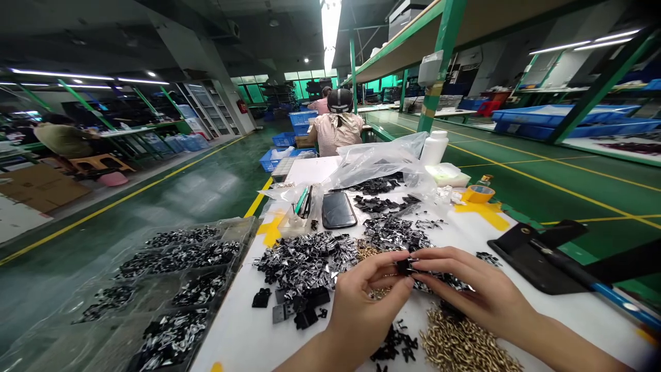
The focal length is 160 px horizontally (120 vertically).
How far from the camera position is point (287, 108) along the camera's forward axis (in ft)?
22.096

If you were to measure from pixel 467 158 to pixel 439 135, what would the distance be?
0.357 meters

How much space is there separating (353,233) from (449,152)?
0.819m

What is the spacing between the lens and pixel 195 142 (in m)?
3.706

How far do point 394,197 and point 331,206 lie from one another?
0.195 metres

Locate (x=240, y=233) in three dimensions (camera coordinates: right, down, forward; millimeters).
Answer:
(-347, 225, 587)

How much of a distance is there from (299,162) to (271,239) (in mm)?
552

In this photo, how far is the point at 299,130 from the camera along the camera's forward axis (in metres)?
2.986

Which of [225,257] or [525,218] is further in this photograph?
[225,257]

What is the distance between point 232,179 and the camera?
236.8 centimetres

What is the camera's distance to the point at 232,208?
1.756 metres

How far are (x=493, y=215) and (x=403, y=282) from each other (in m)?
0.371

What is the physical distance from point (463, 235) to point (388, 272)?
0.815ft

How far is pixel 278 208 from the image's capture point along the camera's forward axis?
1.578 ft

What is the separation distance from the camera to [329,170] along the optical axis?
29.09 inches

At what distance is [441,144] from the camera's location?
0.540 metres

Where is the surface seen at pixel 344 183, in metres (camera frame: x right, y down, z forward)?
(0.020, -0.008, 0.424)

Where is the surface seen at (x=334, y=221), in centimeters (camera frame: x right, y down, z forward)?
(-0.8, 14.2, 49.8)

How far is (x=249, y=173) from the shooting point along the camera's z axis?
2386 mm
